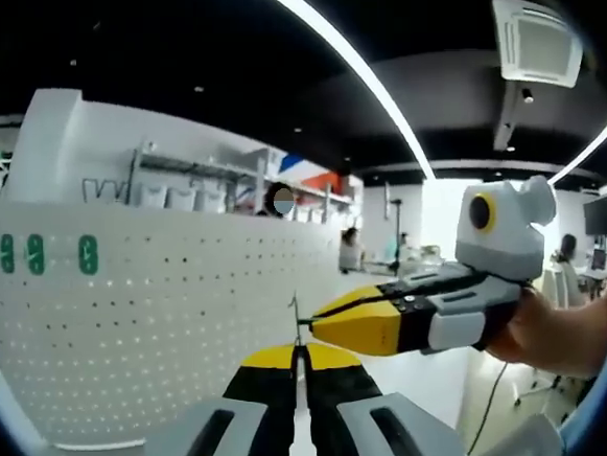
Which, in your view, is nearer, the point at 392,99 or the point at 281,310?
the point at 281,310

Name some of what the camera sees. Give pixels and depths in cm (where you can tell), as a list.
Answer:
- pale desk (410, 377): 41.9 cm
- thin metal wire (298, 323)

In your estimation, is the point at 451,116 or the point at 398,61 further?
the point at 451,116

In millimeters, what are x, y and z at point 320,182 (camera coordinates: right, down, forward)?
(354, -960, 4627)

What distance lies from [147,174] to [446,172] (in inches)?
225.55

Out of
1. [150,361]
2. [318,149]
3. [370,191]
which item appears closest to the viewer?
[150,361]

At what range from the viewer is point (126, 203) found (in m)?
1.930

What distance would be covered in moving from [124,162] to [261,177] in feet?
5.687

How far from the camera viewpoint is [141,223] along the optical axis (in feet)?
0.696

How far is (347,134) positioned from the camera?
3338 millimetres

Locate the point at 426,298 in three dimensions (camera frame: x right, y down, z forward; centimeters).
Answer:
(7.1, 4.0, 10.9)

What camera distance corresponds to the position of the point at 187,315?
256mm

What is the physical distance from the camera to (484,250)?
0.116 m

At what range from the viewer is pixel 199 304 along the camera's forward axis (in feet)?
0.886

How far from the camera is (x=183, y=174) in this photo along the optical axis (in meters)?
2.460

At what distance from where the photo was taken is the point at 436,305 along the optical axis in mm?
97

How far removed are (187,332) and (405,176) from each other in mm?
5733

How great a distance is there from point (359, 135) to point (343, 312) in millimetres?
3728
